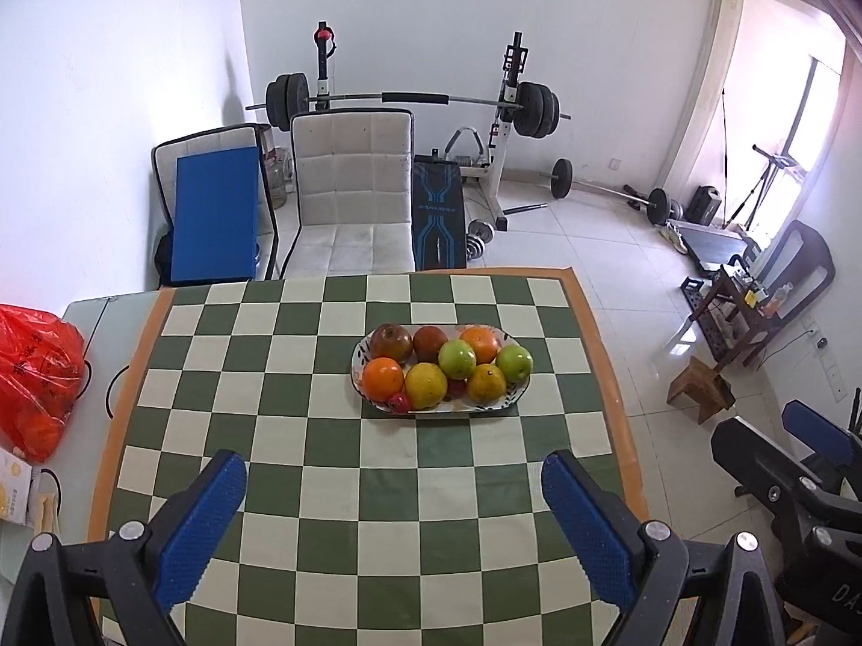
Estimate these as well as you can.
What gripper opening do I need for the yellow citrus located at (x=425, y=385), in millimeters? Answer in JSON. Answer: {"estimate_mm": 59}
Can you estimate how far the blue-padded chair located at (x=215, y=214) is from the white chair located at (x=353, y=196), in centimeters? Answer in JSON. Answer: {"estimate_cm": 46.6}
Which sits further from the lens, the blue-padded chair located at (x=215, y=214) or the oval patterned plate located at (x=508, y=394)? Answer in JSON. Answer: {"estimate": "blue-padded chair"}
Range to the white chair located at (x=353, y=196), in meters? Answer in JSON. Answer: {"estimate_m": 1.181}
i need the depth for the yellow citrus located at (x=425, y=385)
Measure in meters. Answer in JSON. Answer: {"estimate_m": 0.491}
